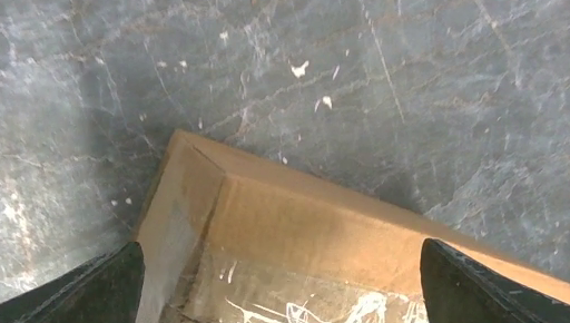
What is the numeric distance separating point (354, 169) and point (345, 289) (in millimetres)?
139

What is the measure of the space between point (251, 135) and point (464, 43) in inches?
5.96

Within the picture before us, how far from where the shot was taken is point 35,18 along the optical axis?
0.742 feet

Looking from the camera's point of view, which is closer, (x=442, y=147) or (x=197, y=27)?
(x=197, y=27)

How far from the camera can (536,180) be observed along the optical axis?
354 millimetres

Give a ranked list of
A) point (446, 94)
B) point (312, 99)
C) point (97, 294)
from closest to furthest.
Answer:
point (97, 294) < point (312, 99) < point (446, 94)

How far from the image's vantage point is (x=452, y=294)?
118 millimetres

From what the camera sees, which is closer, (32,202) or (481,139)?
(32,202)

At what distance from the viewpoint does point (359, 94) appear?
29.1 cm

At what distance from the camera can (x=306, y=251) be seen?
6.28 inches

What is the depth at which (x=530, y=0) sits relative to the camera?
32.2 centimetres

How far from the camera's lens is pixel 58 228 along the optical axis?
245mm

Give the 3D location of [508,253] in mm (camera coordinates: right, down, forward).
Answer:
(168, 69, 358)

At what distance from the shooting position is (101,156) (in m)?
0.247

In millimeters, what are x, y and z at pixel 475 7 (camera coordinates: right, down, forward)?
(120, -97, 309)

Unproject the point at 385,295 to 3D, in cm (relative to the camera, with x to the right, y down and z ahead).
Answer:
(3.7, 4.9, 17.4)

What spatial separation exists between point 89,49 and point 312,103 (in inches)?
4.77

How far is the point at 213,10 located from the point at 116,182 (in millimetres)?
102

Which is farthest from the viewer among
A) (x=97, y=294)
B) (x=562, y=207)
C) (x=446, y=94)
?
(x=562, y=207)

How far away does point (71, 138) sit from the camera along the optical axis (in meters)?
0.240

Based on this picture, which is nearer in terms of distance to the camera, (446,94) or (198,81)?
(198,81)

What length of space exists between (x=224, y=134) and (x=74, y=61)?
0.271ft

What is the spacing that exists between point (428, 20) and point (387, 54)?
3.4cm
